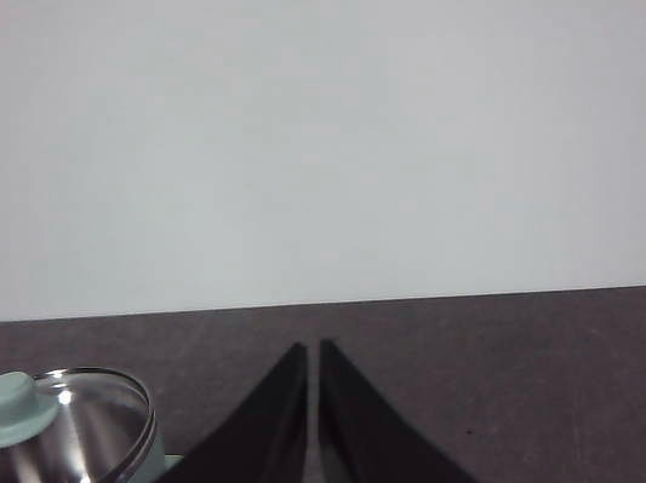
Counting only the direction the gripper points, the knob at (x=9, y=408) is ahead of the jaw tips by 15.6 centimeters.
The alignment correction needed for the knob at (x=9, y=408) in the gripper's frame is 17.5 centimeters left and 14.0 centimeters down.
